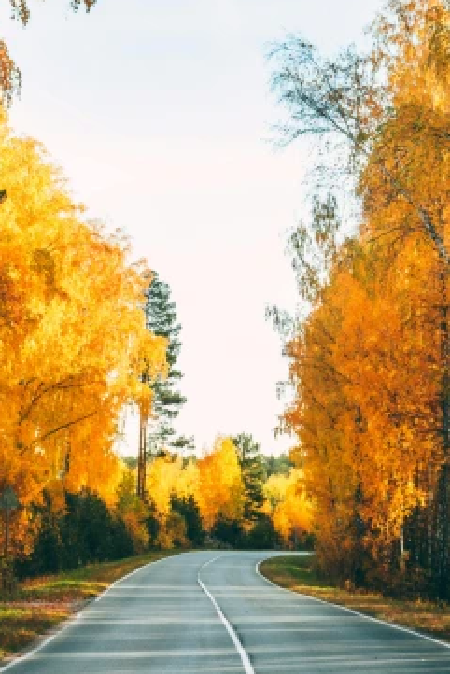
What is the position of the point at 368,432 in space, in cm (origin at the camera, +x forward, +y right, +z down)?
(3191, 395, 258)

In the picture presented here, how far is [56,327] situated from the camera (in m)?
31.2

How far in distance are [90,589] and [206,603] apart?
5.28m

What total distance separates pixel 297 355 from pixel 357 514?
17.8 ft

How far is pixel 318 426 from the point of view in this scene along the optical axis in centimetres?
3836

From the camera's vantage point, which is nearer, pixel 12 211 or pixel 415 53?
pixel 415 53

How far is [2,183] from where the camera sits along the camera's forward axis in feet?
107

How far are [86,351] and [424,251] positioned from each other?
1171cm

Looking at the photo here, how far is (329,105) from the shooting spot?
23.1m

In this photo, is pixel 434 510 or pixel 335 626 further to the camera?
pixel 434 510

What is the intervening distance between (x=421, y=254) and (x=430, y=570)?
617 inches

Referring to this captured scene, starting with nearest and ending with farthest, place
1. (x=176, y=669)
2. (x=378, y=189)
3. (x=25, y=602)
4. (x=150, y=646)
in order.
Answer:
(x=176, y=669) → (x=150, y=646) → (x=378, y=189) → (x=25, y=602)

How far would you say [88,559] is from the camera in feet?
178

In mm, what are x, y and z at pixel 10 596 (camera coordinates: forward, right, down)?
(28162, -5179, 6205)

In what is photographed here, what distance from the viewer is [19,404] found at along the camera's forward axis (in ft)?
102

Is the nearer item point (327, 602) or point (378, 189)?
point (378, 189)

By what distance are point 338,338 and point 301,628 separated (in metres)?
13.3

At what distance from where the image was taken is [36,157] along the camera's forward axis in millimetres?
33821

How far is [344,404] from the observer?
115ft

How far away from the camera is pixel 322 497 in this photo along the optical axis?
42.1m

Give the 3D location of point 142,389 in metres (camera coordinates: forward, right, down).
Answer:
(36.37, -2.60, 1.62)

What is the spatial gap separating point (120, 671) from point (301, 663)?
245 centimetres

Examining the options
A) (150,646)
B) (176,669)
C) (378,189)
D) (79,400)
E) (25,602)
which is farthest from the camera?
(79,400)
